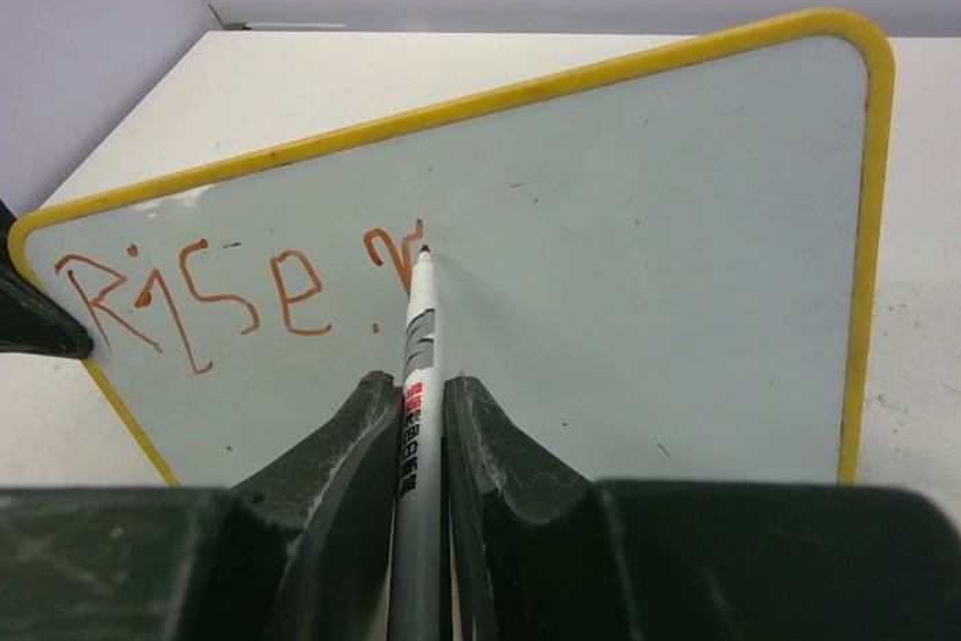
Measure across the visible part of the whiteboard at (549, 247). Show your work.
True span: about 29.9 cm
Opposite edges: (13, 250), (875, 246)
Apparent span = sqrt((875 - 13)^2 + (250 - 246)^2) = 862 px
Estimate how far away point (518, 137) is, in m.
0.180
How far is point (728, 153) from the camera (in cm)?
17.2
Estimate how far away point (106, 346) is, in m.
0.250
